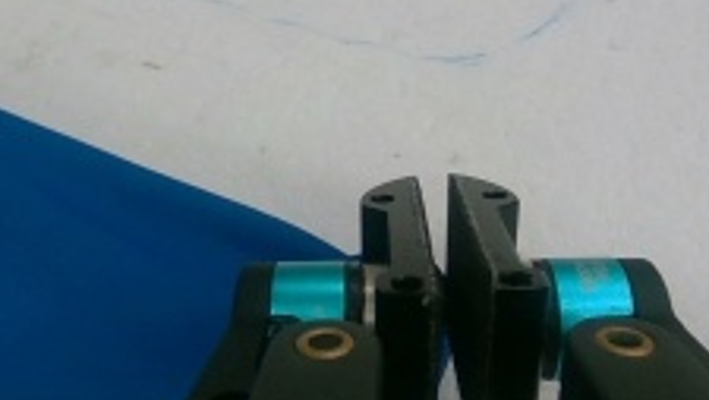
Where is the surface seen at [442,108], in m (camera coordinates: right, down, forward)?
(0.020, -0.020, 0.154)

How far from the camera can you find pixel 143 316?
129mm

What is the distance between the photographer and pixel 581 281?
8.6 centimetres

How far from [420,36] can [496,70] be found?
2.1 cm

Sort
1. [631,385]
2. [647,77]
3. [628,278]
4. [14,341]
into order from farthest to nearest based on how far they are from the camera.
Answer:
1. [647,77]
2. [14,341]
3. [628,278]
4. [631,385]

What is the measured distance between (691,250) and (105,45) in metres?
0.144

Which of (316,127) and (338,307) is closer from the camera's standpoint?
(338,307)

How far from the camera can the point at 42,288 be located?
0.441 ft

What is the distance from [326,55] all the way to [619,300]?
10.3 cm

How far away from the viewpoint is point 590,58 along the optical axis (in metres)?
0.158

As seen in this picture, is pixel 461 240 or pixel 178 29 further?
pixel 178 29

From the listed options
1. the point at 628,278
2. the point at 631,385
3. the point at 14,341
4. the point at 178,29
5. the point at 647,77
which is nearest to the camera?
the point at 631,385

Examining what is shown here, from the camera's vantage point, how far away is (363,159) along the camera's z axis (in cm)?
14.9

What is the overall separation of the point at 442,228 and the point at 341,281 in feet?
0.134

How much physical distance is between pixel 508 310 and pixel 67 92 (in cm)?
12.9

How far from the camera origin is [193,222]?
137mm

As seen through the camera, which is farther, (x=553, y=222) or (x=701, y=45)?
(x=701, y=45)

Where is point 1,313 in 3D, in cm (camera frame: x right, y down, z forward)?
(-6.8, 2.2, 13.2)

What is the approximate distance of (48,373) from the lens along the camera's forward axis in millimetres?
125

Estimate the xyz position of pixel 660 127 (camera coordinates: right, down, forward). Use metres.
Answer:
(0.065, -0.015, 0.146)

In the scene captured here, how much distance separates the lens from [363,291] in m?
0.089

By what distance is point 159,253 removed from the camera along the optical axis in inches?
5.31

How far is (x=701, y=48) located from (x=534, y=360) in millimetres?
107
